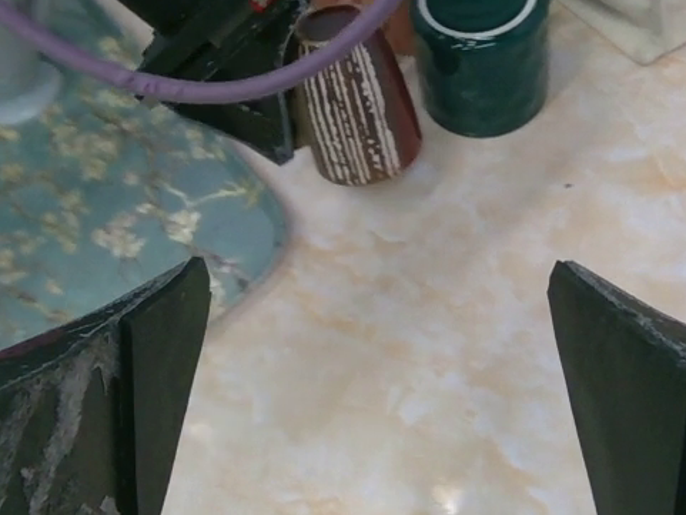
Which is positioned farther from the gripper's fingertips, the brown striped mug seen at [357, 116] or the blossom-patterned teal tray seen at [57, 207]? The blossom-patterned teal tray.
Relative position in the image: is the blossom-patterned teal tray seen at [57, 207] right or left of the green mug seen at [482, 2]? Left.
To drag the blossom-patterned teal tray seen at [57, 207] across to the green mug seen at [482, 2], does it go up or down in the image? Up.
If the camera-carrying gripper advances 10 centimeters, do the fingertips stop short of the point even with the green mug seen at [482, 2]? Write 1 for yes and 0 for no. 1
